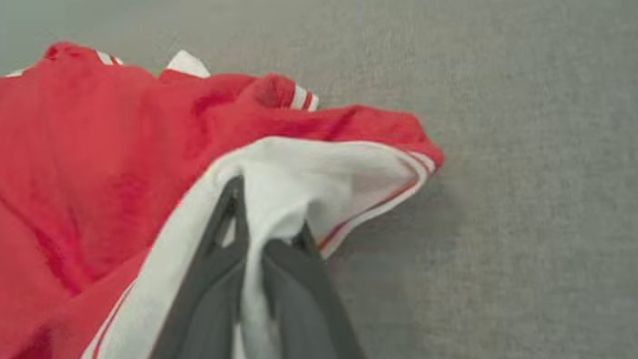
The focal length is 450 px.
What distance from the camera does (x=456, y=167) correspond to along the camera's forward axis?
19.8 centimetres

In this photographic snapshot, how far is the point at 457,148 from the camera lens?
0.666 ft

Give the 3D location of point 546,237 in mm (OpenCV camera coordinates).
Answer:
(78, 20, 174)

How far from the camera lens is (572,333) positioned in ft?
0.515

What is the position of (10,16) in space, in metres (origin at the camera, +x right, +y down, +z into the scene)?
(-0.632, -0.335, 0.811)

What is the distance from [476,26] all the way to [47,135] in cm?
23.6

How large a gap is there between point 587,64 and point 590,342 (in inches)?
4.65

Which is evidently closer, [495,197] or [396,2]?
[495,197]

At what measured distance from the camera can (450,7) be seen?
0.845ft

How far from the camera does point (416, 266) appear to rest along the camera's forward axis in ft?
0.591

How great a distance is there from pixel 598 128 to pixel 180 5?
0.330 meters

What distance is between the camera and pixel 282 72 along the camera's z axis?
266 millimetres

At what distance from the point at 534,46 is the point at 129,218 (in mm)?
203

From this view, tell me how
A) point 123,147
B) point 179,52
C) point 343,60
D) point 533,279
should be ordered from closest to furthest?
point 533,279
point 123,147
point 343,60
point 179,52

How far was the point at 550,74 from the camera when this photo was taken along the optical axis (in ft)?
0.699

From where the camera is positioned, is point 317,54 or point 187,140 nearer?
point 187,140

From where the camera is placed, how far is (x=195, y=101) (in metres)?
0.194
